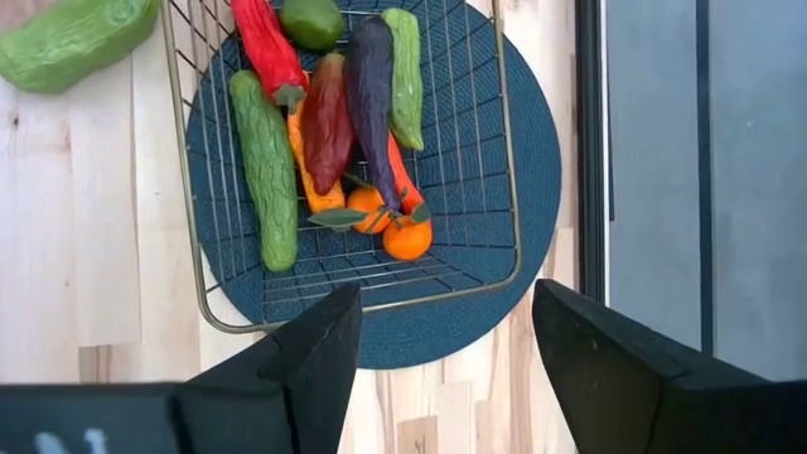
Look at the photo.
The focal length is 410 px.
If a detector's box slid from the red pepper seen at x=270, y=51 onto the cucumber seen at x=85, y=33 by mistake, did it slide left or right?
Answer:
left
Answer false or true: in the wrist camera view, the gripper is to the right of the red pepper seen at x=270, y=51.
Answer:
true
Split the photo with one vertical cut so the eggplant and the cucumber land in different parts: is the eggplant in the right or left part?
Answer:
right
